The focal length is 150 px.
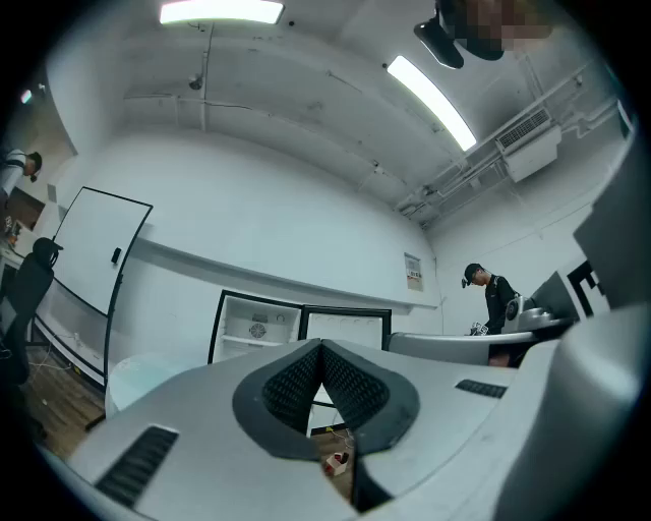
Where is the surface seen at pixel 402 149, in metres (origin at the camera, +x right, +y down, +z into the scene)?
(1.055, -1.532, 1.720)

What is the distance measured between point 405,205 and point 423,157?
0.87 m

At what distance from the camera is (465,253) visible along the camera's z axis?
6.622 feet

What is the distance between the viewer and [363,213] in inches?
82.85

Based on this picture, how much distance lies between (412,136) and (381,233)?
1406mm

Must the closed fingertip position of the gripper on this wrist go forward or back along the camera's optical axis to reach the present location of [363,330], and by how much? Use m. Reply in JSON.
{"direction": "forward", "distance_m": 0.525}

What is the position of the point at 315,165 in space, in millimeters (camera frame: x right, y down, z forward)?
(-143, -1374, 2020)

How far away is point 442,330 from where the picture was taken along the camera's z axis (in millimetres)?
2045

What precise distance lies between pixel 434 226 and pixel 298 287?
9.534ft

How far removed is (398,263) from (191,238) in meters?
2.41

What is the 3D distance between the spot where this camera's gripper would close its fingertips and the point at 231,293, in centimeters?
72.2

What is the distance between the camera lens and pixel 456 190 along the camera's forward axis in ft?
6.75

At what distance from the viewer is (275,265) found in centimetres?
133.0

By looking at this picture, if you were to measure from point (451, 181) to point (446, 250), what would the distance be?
1206 mm

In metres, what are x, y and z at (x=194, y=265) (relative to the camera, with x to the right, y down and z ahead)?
(-1.156, 0.045, 1.118)

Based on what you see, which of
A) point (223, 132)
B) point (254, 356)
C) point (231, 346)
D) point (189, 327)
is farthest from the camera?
point (223, 132)

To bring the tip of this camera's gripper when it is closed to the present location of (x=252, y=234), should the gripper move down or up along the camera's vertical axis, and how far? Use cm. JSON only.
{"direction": "up", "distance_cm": 28.7}

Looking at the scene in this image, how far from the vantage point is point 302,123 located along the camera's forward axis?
1.52m

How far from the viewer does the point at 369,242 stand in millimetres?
1950

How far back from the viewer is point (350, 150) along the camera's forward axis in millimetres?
1702

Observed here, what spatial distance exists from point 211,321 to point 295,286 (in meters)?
0.80

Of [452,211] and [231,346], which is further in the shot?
[452,211]

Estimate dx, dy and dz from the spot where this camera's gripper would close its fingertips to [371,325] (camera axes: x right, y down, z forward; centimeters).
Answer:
(19.6, 23.5, 52.5)

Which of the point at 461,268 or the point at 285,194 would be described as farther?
the point at 461,268

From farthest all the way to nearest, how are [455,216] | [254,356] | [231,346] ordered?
1. [455,216]
2. [231,346]
3. [254,356]

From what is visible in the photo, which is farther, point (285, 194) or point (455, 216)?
point (455, 216)

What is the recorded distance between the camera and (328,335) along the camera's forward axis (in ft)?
2.17
